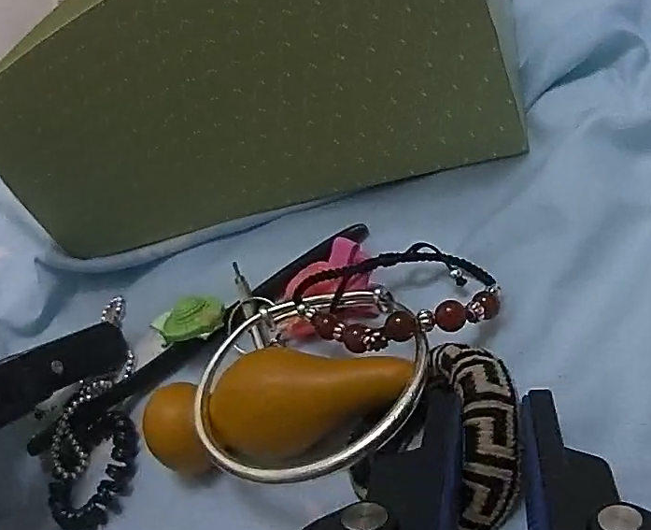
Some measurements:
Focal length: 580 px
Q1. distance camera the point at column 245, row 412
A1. 14.4 centimeters

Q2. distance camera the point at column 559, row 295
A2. 14.6 centimeters

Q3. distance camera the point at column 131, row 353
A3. 22.6 centimeters

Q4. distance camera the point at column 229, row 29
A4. 17.5 centimeters

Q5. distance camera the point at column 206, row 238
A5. 24.4 centimeters

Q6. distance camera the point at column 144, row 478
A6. 17.9 centimeters

